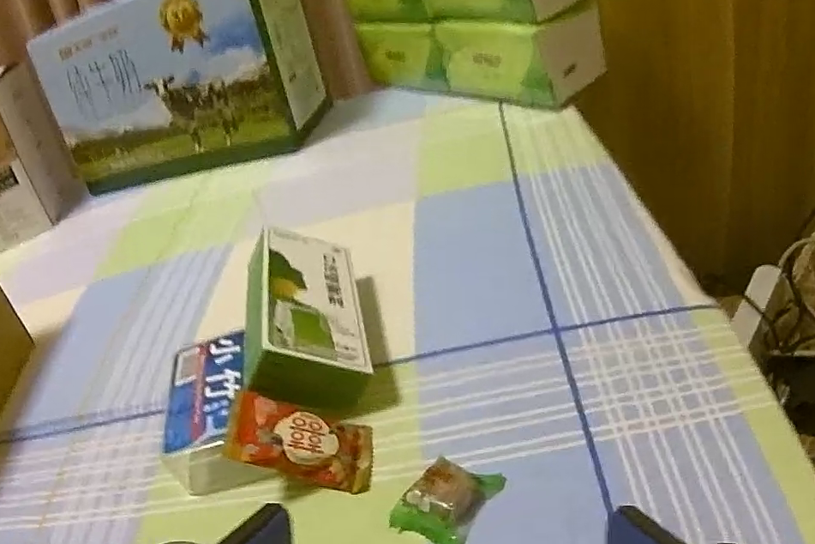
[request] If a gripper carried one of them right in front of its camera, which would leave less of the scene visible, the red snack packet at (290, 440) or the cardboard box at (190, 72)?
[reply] the cardboard box
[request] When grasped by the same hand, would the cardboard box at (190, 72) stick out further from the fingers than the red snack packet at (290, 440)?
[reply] yes
